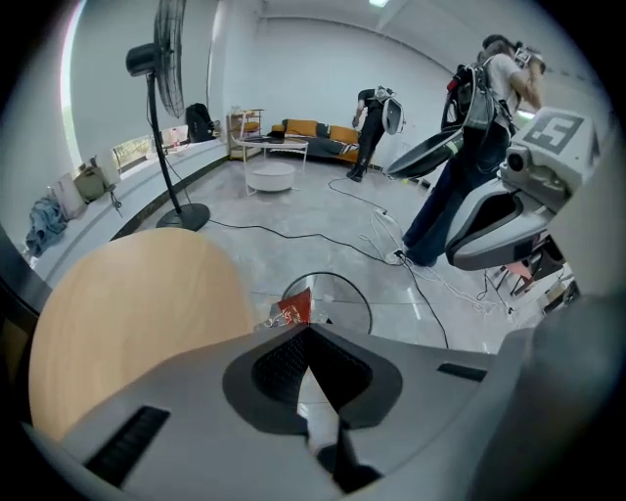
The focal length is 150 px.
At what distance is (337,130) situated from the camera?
7.151ft

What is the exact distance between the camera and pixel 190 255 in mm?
171

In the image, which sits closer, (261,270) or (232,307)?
(232,307)

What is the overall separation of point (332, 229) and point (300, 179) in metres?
0.92

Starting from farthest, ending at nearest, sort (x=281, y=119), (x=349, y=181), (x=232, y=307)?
(x=281, y=119) > (x=349, y=181) > (x=232, y=307)

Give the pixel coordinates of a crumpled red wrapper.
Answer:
(294,310)

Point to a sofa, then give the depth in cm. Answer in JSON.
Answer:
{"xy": [313, 133], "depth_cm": 217.8}

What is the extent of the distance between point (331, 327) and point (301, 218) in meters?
1.00

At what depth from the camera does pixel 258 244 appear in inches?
32.19

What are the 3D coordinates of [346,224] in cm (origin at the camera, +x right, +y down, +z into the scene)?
(28.5, -20.8, 108.8)

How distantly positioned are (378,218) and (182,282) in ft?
4.55

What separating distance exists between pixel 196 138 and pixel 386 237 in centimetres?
227.5

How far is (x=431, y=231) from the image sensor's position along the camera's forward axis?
0.76m

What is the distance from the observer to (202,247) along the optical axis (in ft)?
0.61

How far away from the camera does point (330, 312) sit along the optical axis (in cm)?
60.7

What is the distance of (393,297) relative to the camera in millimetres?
702

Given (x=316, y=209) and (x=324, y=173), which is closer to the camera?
(x=316, y=209)

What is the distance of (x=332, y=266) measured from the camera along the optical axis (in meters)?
0.79

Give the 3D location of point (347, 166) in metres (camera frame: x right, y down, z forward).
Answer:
(0.703, -1.554, 2.426)
